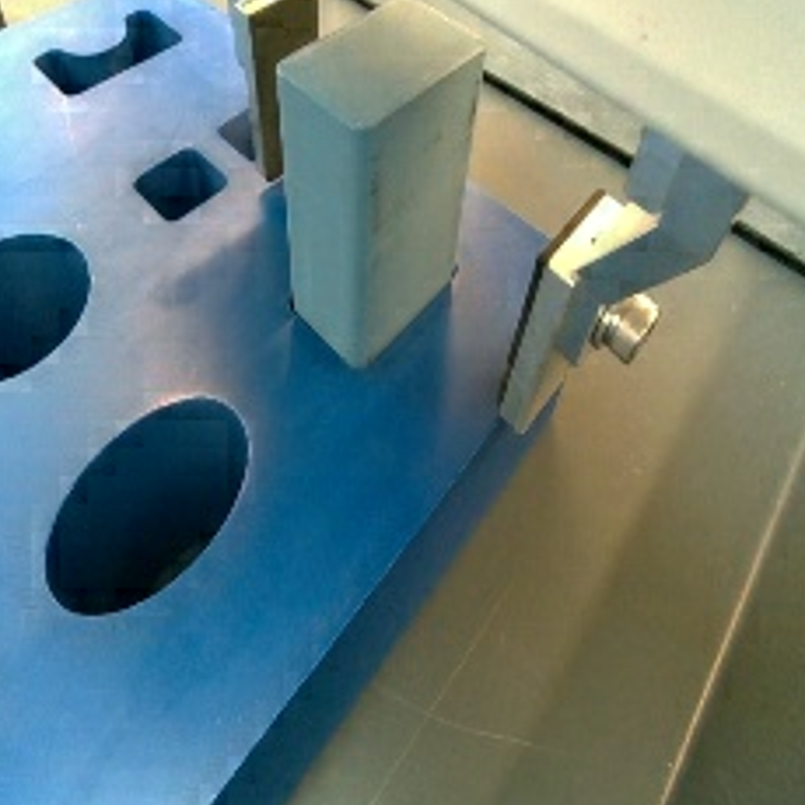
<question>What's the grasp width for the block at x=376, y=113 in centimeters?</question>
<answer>Around 4.3 cm</answer>
